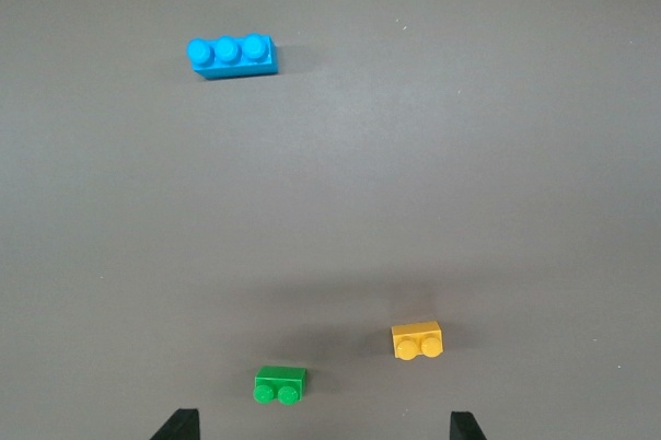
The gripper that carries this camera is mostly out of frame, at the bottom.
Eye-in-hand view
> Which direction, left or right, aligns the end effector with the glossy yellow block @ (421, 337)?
right
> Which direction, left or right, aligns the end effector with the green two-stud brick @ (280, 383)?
left
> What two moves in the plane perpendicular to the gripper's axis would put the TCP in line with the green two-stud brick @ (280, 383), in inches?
3.4 in to the left and 5.3 in down
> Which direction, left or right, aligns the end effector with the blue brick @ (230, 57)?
left
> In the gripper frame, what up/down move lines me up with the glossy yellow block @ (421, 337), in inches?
2.8 in down
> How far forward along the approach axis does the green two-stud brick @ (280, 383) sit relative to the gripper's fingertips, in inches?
about 15.0 in
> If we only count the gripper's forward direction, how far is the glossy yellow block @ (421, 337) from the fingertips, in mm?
about 374 mm
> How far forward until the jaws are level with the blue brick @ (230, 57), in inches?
about 13.3 in
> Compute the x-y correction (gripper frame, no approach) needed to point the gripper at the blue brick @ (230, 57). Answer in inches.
5.1 in to the left and 10.3 in up
